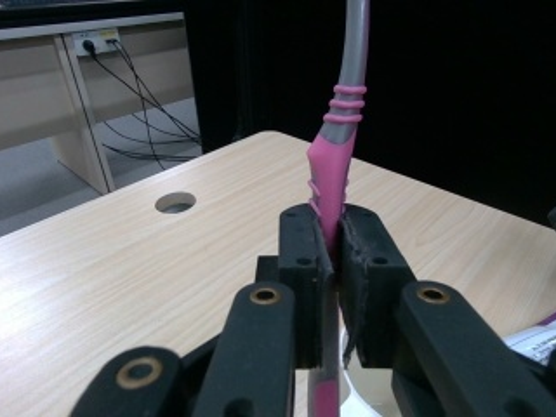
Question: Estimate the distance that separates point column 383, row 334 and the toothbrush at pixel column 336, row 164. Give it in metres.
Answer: Approx. 0.041m.

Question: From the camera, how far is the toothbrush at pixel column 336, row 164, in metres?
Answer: Approx. 0.092m.

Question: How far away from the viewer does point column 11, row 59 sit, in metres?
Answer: Approx. 1.327m.

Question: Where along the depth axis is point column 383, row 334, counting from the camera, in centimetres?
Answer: Approx. 7.7cm.

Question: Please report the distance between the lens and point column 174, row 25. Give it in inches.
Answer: Approx. 66.5in.

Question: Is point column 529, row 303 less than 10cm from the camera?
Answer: No.

